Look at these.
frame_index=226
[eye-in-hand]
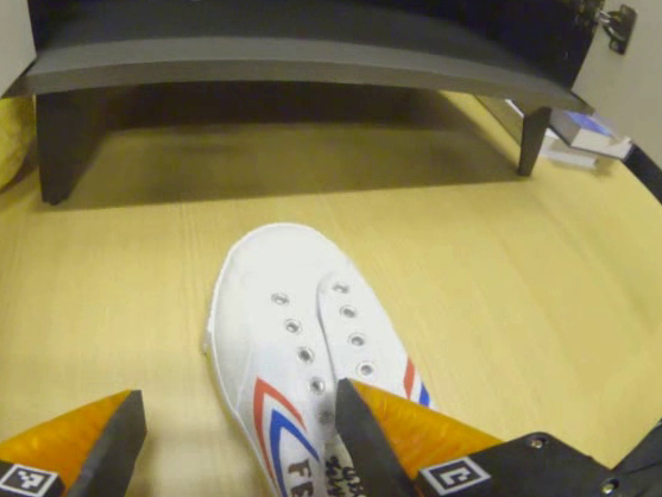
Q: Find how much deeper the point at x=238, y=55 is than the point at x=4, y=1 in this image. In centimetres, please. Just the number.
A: 8.2
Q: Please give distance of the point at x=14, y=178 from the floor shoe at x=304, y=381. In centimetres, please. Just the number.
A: 25.6
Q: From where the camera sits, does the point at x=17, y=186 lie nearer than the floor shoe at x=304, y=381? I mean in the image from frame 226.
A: no
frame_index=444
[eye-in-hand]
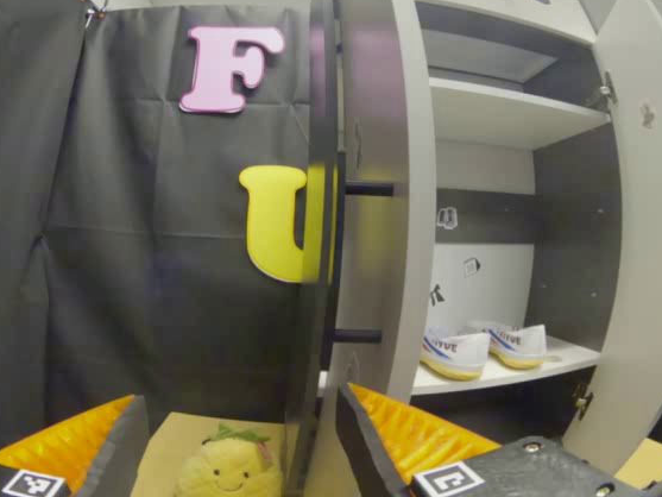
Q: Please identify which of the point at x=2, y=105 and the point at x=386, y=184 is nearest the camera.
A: point at x=386, y=184
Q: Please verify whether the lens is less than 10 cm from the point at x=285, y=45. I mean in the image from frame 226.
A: no
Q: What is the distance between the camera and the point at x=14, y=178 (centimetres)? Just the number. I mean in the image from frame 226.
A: 20.4
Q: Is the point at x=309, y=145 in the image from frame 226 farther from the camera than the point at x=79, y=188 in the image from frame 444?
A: no
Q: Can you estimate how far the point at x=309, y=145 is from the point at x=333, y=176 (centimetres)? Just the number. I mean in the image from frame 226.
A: 4.4
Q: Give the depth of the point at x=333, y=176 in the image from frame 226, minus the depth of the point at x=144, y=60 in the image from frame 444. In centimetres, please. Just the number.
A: -63.2
